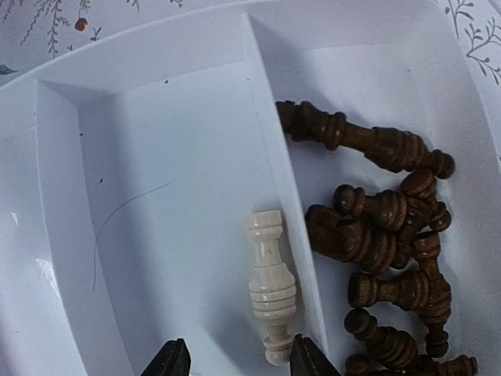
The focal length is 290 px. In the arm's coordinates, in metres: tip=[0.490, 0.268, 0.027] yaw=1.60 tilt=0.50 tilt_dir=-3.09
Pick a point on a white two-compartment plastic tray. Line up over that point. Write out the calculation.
White two-compartment plastic tray: pixel (116, 167)
Going straight down, the gripper lands at: (238, 336)
Error right in the picture ≈ -0.049 m
Error up in the picture ≈ 0.069 m
Picture right, in the arm's axes = (cos(yaw), sin(yaw)) = (cos(1.60), sin(1.60)) = (-0.029, 1.000)
Picture up, in the arm's axes = (-sin(yaw), cos(yaw)) = (-1.000, -0.029)
Move = error right × picture right + error up × picture up = -0.049 × (-0.029, 1.000) + 0.069 × (-1.000, -0.029) = (-0.068, -0.051) m
New position = tip + move = (0.490, 0.268) + (-0.068, -0.051) = (0.422, 0.217) m
Length of the move = √((-0.068)² + (-0.051)²) = 0.085 m
Lined up before the move (within 0.02 m)? 0.085 ≥ 0.02, so no
